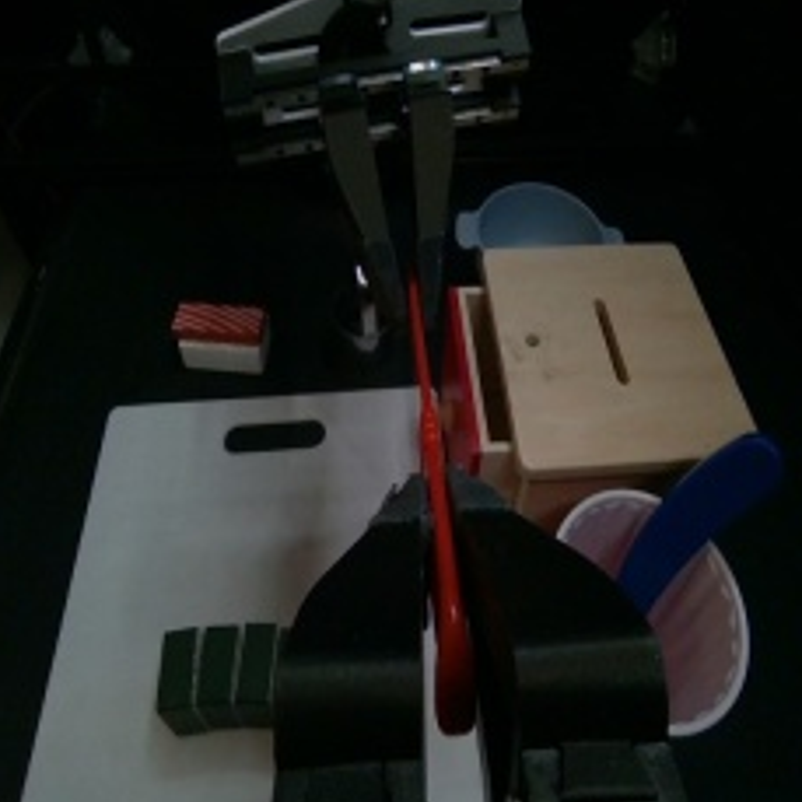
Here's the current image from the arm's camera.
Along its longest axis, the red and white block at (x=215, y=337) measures 7.8 cm.
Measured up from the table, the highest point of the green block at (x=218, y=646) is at 3.6 cm.
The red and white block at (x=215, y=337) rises 3.4 cm from the table.
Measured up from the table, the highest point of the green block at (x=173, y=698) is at 3.6 cm.
